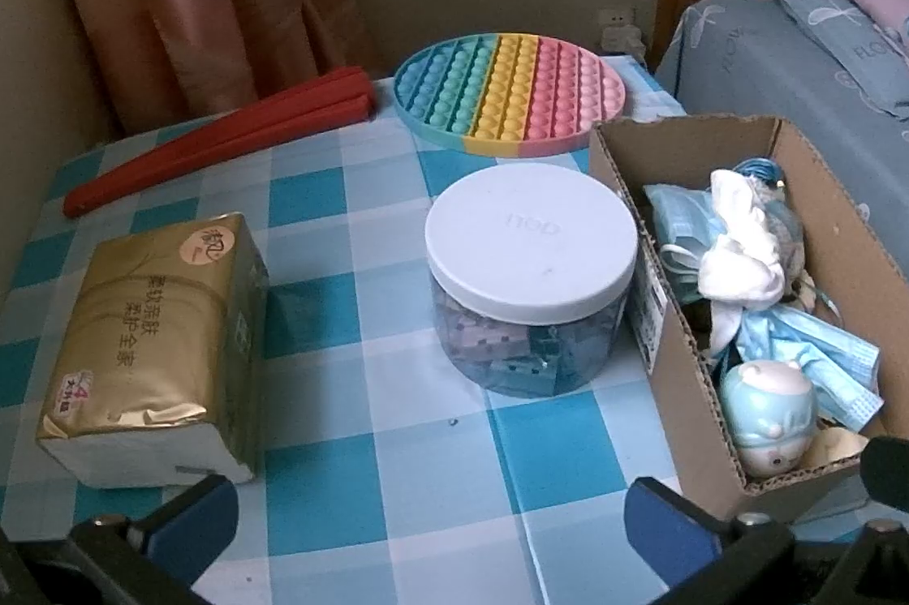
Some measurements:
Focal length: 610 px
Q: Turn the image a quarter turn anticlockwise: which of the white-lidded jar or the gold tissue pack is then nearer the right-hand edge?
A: The gold tissue pack
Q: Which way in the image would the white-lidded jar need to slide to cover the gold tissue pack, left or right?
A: Left
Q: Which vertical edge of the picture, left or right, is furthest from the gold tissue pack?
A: Right
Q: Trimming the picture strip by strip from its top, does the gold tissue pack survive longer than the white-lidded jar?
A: Yes
